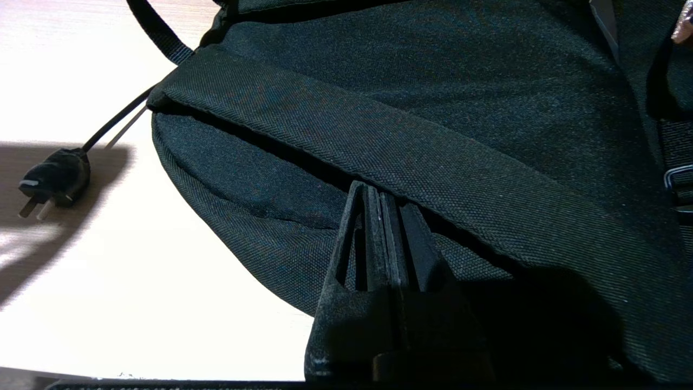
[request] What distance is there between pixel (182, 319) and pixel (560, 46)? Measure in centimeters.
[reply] 24.5
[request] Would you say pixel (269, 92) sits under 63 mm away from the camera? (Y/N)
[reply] N
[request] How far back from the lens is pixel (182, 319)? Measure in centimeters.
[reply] 20.8
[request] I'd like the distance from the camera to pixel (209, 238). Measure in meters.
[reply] 0.232
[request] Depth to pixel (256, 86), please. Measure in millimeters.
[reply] 139
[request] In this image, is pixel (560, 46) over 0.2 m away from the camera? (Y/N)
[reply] N
